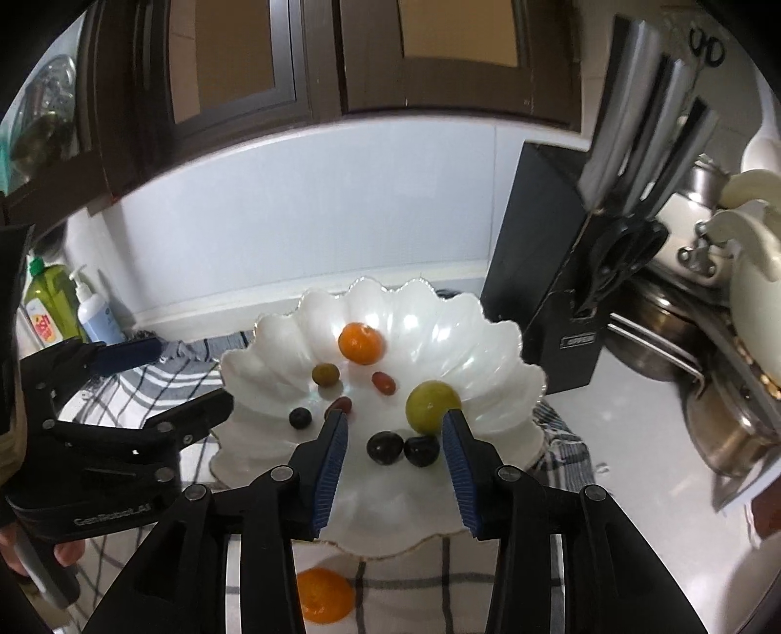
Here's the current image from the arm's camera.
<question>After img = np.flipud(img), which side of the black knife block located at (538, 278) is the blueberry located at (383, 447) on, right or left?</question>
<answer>left</answer>
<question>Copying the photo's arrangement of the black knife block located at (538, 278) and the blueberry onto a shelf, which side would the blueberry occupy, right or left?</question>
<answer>left</answer>
